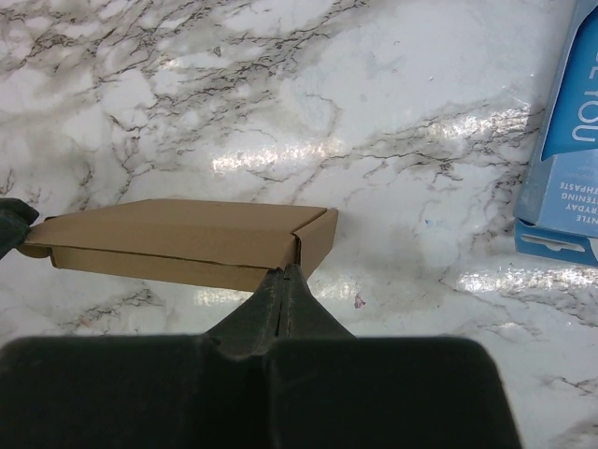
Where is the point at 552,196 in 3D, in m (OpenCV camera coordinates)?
(0.116, -0.014, 0.167)

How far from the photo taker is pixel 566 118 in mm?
174

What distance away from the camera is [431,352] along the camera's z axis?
3.3cm

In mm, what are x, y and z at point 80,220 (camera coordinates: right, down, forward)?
(-104, -3, 172)

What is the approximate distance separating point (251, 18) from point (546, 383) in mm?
278

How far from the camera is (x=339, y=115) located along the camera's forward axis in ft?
0.720

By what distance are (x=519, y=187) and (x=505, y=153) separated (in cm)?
2.0

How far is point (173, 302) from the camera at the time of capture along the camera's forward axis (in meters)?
0.267

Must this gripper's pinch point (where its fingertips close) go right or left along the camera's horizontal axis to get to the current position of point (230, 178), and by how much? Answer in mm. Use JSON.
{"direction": "left", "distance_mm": 41}

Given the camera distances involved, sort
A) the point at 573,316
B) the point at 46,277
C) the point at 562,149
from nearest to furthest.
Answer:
the point at 562,149 < the point at 573,316 < the point at 46,277

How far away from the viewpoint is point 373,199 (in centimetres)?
22.0

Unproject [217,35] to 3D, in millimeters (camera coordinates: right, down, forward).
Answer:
(-54, -123, 234)

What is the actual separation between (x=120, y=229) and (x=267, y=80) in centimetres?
12.8

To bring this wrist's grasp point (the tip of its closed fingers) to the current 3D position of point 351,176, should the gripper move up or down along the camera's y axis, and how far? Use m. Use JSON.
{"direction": "up", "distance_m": 0.050}

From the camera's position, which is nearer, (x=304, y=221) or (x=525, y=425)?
(x=304, y=221)

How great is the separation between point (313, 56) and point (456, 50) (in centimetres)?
8.0

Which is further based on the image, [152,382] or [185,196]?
[185,196]

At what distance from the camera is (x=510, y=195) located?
7.88 inches

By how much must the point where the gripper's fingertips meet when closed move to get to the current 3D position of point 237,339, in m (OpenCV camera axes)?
(-0.007, 0.004, -0.071)

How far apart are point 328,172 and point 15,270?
27.9cm

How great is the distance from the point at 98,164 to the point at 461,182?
249mm

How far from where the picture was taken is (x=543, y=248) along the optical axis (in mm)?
183

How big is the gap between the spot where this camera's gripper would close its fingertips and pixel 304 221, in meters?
0.040

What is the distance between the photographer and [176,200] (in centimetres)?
24.7

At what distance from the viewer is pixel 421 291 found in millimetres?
219

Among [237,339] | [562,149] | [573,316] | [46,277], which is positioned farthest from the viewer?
[46,277]
